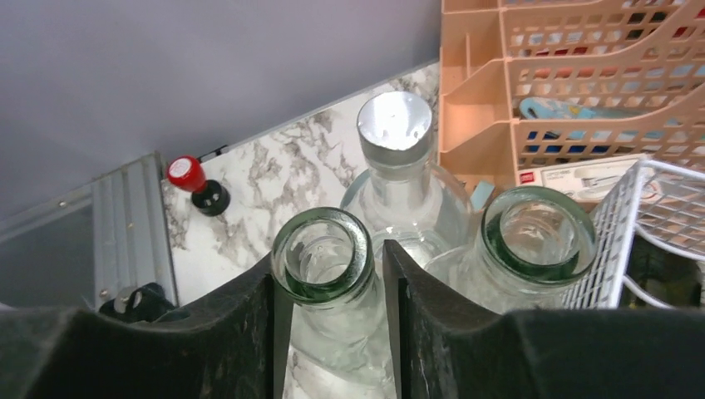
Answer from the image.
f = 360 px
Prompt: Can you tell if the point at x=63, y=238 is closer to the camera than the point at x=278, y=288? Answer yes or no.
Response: No

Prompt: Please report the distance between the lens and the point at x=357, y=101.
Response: ~48 cm

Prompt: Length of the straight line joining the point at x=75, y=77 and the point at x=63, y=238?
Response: ~21 cm

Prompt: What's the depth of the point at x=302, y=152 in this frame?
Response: ~45 cm

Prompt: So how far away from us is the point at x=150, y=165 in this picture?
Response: ~48 cm

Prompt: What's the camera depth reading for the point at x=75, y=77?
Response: ~38 cm

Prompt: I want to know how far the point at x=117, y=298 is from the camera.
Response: ~38 cm

